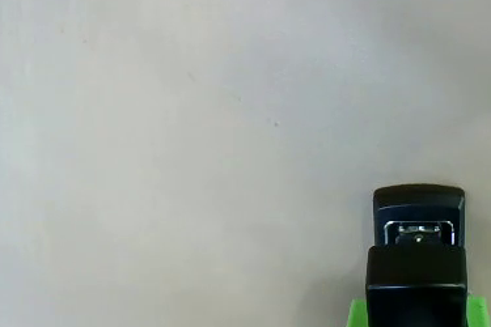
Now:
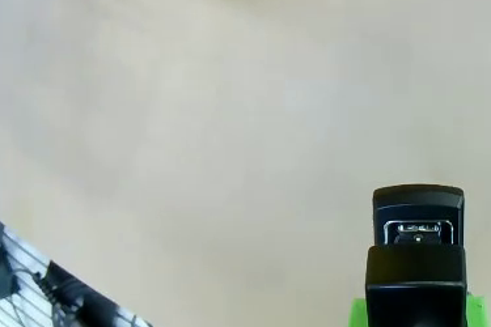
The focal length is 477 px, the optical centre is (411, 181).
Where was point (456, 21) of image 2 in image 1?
out of view
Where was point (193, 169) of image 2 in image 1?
[2, 183]
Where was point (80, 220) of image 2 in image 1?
out of view
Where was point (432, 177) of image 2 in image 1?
hidden
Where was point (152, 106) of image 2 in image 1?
out of view
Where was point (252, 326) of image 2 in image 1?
out of view
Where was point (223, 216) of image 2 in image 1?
[48, 274]
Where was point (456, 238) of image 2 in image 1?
on the gripper
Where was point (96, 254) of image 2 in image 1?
out of view
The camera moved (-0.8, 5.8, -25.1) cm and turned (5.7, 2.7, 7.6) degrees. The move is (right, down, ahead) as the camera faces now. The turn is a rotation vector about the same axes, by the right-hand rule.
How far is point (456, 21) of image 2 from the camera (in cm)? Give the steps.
Match in image 1: out of view, so can't triangulate
Estimated depth ≈ 40.2 cm
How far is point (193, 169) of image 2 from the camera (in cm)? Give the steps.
Match in image 1: (2, 183)
Lens distortion: too large to triangulate
Estimated depth ≈ 41.8 cm
